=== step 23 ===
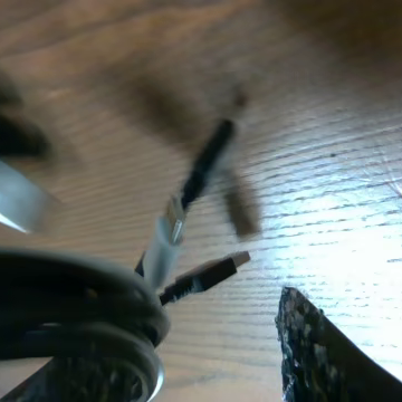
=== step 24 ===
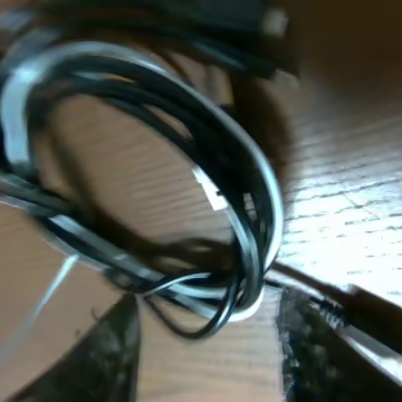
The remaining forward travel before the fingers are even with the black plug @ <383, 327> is 34 millimetres.
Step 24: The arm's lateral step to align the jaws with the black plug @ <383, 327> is 70 millimetres right.
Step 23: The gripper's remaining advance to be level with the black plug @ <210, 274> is 81 millimetres.
